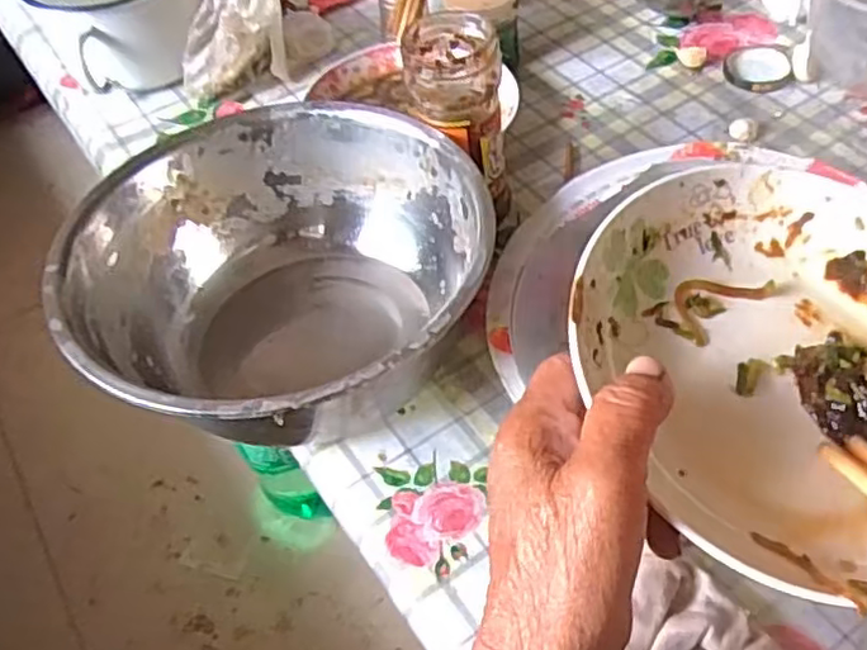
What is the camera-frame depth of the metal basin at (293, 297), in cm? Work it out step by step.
Edges: (41, 277), (488, 274)
True span parallel to the image plane ≈ 28.4 cm
Span in the image = √((488 − 41)² + (277 − 274)²) = 447 px
Focal length ≈ 780 px
Distance = focal length × true span ÷ span in the image = 780 × 28.4 ÷ 447 = 49.6 cm
